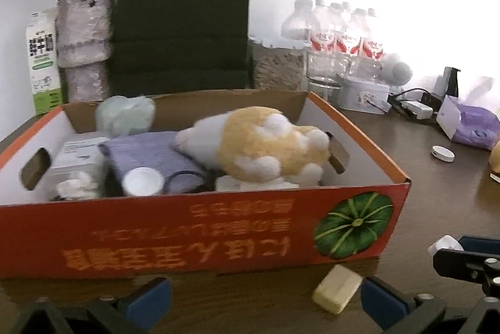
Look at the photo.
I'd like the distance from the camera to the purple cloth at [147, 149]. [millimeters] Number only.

250

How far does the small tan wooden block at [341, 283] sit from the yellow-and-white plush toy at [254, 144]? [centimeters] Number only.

11.5

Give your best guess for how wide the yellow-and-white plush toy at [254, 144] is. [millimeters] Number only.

58

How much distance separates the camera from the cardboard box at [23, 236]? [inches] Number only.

5.9

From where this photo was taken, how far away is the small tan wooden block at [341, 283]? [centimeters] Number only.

19.2

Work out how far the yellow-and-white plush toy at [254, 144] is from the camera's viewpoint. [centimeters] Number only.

21.3

